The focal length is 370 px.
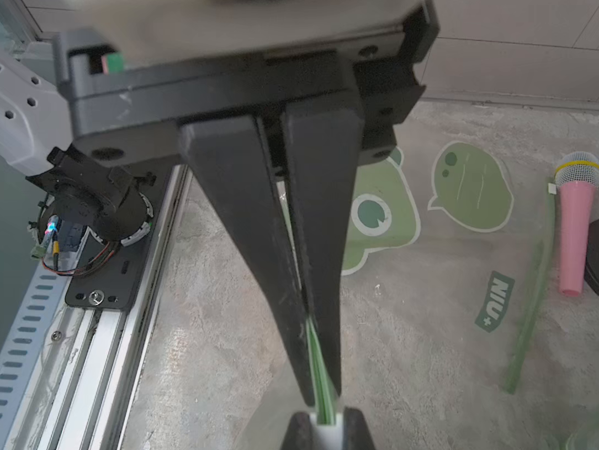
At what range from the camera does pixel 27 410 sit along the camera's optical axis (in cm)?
38.9

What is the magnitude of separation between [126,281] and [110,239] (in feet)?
0.160

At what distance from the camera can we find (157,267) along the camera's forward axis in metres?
0.457

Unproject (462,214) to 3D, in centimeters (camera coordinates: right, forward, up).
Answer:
(18.5, 40.7, 1.1)

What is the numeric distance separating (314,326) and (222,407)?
322 mm

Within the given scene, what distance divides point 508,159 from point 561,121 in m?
0.126

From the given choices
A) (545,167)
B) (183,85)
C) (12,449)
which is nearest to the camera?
(183,85)

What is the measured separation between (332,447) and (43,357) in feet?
1.422

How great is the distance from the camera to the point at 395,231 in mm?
385

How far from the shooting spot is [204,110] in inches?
3.64

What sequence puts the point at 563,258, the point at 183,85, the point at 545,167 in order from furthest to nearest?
the point at 545,167 > the point at 563,258 > the point at 183,85

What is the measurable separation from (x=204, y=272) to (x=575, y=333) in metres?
0.430

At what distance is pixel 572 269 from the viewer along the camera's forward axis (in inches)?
16.22

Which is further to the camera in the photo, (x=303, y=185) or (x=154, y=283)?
(x=154, y=283)

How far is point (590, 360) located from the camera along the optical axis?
15.30 inches

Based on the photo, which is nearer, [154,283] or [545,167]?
[154,283]

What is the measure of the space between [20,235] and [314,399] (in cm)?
50.9

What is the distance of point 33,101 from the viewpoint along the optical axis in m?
0.305

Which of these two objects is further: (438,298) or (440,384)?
(438,298)

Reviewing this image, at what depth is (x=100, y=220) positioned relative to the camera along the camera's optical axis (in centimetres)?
40.2

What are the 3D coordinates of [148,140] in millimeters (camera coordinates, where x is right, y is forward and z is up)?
(-40, 101, 21)

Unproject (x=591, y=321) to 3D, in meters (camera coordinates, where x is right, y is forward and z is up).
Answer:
(0.336, 0.407, -0.103)

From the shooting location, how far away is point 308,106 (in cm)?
9.3
